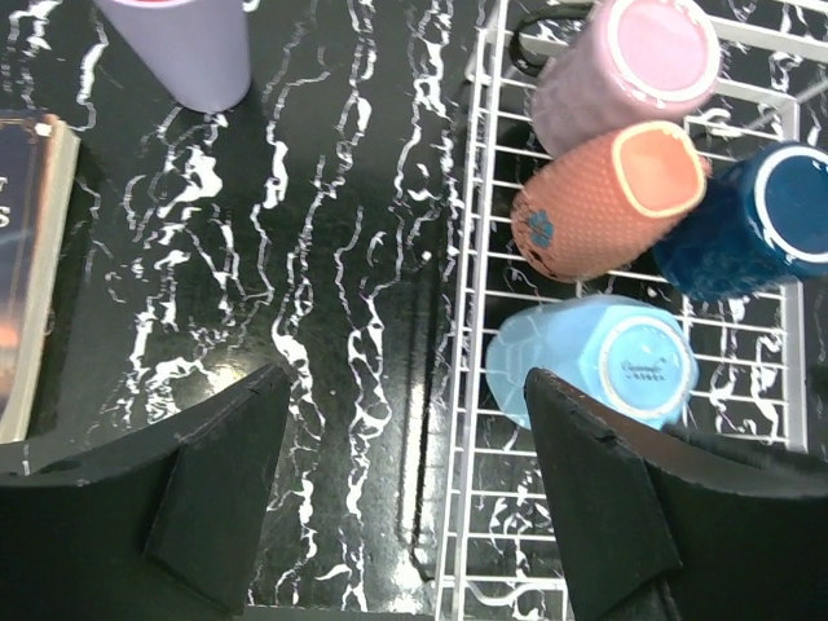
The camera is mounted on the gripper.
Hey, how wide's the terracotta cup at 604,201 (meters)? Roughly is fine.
0.07 meters

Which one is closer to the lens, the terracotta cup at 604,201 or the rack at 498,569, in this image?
The terracotta cup

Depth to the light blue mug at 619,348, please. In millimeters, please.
233 millimeters

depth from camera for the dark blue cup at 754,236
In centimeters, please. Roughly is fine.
29 centimeters

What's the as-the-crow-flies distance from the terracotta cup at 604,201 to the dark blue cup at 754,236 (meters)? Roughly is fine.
0.10 meters

